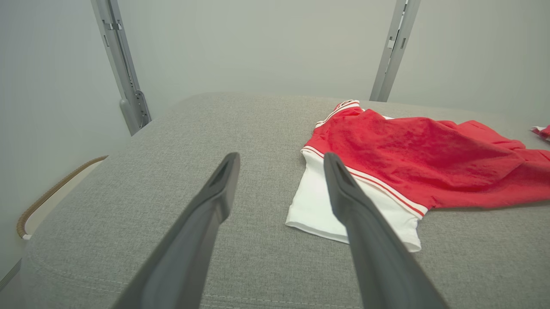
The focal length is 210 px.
Prompt: Please tell me the depth of point (408,88) as seen from the camera. Measure in inches. Round it.
Response: ~32 inches.

Prompt: How far off is point (384,268) from point (114,255), in inches? Round it.
Response: ~10 inches.

Prompt: Tell me the distance from the camera to point (412,112). Measure in inches. Round it.
Response: ~19 inches.

Prompt: Point (384,268) and point (78,104): which is further from the camera?
Response: Point (78,104).

Prompt: How far does point (78,104) sit from point (99,190), in inches? Round it.
Response: ~20 inches.

Prompt: Which one's nearer, point (65,116) or point (99,190)?
Response: Point (99,190).

Prompt: depth from camera for point (114,255)
Measure in inches. Round it.
Response: ~8 inches.

